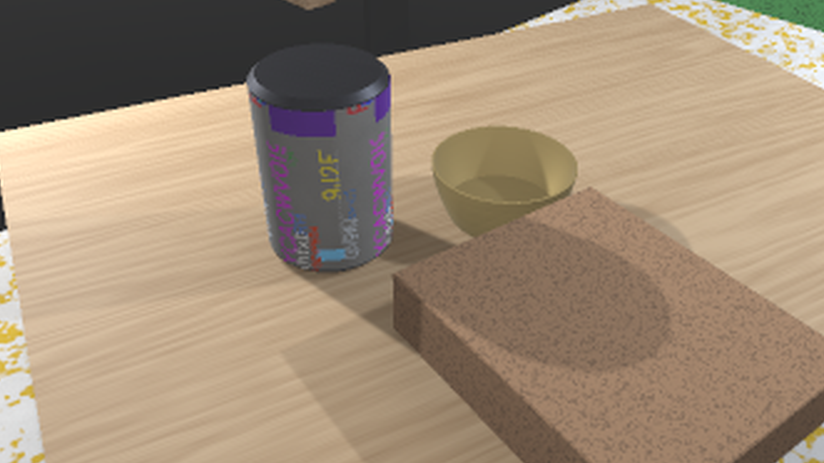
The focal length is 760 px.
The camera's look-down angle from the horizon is 37°.
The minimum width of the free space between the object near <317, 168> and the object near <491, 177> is 1.0 inches.
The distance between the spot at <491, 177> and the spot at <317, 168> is 6.1 inches.
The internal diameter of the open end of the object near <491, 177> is 3.4 inches.
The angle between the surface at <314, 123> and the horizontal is 89°.
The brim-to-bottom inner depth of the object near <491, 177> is 1.3 inches.
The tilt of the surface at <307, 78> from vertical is 90°.
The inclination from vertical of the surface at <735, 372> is 90°.
